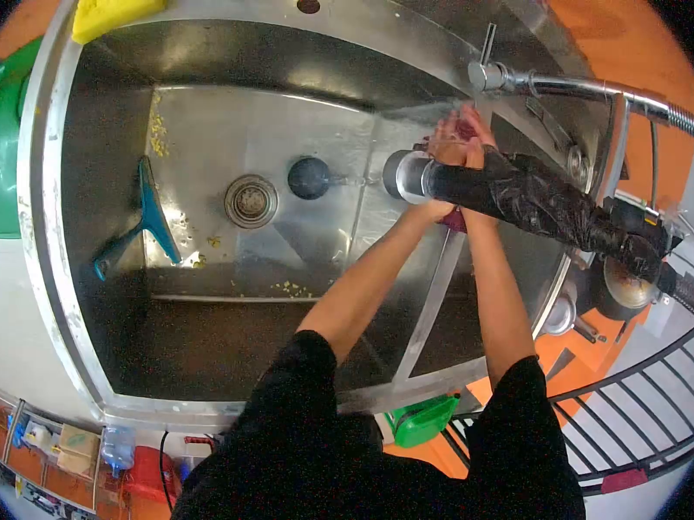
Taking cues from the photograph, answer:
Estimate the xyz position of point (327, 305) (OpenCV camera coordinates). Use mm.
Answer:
(-22, 51, 295)

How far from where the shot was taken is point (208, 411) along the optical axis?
0.34 meters

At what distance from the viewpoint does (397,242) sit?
1.047 feet

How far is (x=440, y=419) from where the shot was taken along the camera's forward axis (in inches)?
53.72

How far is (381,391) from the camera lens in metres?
0.48

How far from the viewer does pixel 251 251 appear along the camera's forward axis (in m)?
0.58

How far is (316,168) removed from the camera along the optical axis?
1.764 ft

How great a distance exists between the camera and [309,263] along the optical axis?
653 millimetres

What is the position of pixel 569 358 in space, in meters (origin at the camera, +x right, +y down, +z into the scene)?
(1.089, 0.468, 0.883)

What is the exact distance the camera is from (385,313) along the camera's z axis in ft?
1.38

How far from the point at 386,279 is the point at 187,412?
0.39 m

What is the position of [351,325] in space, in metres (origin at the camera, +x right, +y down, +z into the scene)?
(0.005, 0.074, 0.295)

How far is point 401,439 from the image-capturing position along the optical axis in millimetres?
1301

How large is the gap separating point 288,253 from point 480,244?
436 millimetres
